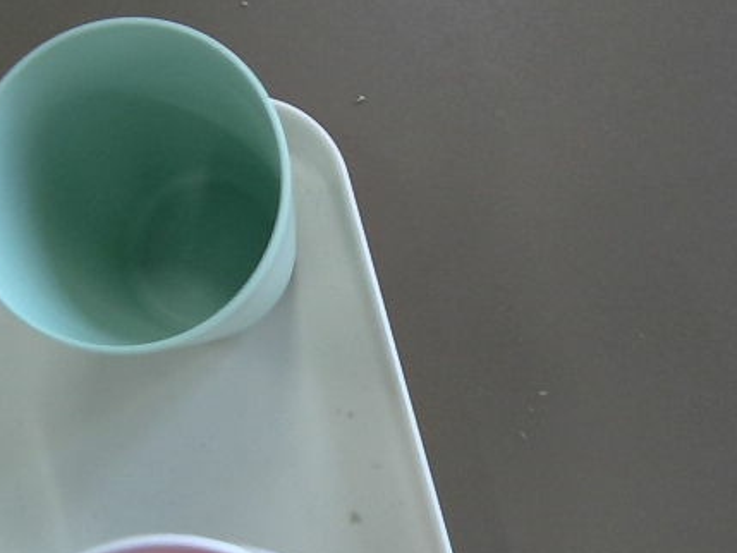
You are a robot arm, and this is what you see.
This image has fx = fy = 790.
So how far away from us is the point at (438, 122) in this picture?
I'd estimate 0.26 meters.
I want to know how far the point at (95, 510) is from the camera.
Roughly 0.24 meters from the viewpoint.
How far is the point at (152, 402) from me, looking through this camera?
Roughly 0.24 meters from the viewpoint.
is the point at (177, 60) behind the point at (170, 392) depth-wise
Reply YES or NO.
NO
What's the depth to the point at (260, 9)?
Depth: 0.27 meters.
